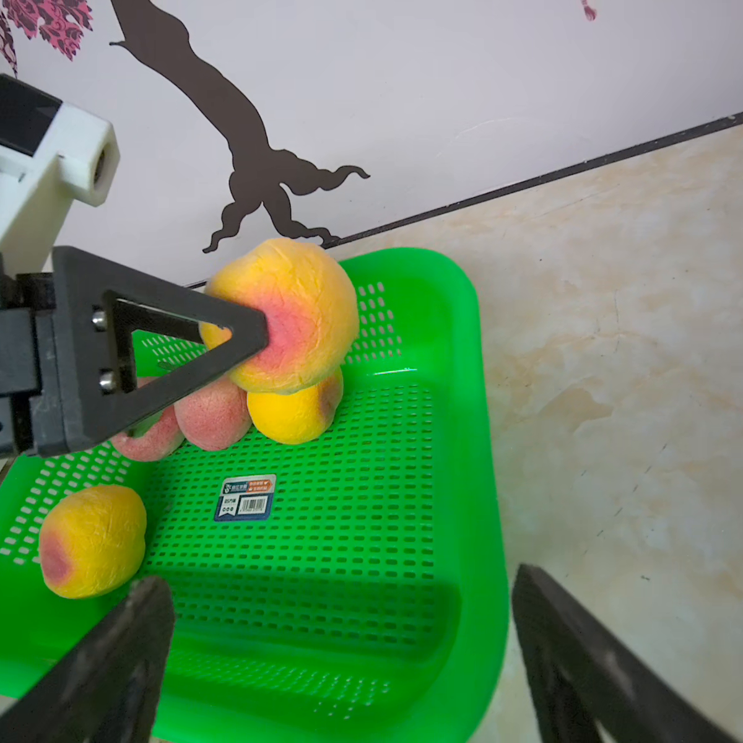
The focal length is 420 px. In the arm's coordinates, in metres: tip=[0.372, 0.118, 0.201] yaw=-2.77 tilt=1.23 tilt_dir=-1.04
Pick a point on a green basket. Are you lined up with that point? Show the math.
Green basket: pixel (340, 636)
Going straight down, the gripper lands at: (444, 666)
Gap right in the image ≈ -0.084 m
Gap up in the image ≈ 0.030 m
Image right, in the arm's axes = (cos(yaw), sin(yaw)) = (cos(-2.77), sin(-2.77)) = (-0.932, -0.363)
Image up, in the arm's axes = (-sin(yaw), cos(yaw)) = (0.363, -0.932)
Move = gap right × image right + gap up × image up = -0.084 × (-0.932, -0.363) + 0.030 × (0.363, -0.932) = (0.089, 0.003) m
New position = tip + move = (0.372, 0.118) + (0.089, 0.003) = (0.461, 0.121) m
Length of the move = √(0.089² + 0.003²) = 0.089 m
Lined up (within 0.02 m)? 0.089 ≥ 0.02, so no
